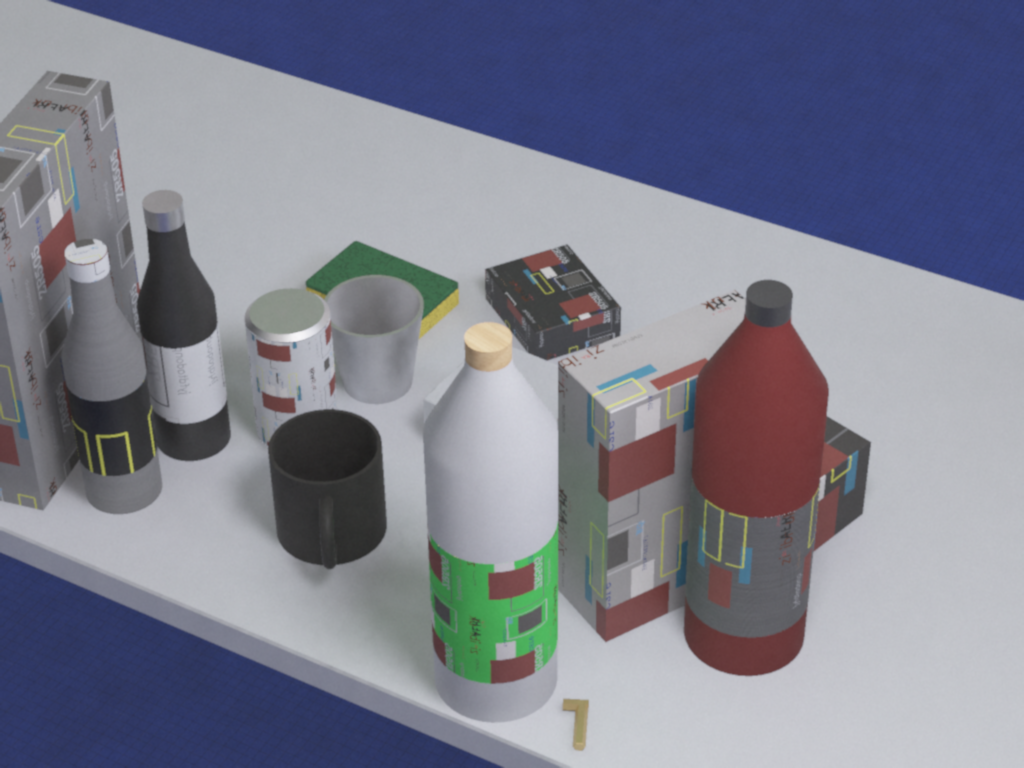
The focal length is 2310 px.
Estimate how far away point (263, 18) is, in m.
3.751
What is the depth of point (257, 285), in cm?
201.0
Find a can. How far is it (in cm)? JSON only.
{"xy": [289, 357], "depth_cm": 177.1}
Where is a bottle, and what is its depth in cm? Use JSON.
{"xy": [108, 390], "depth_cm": 170.9}
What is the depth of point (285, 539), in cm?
174.6
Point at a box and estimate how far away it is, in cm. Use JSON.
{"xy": [552, 303], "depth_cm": 193.1}
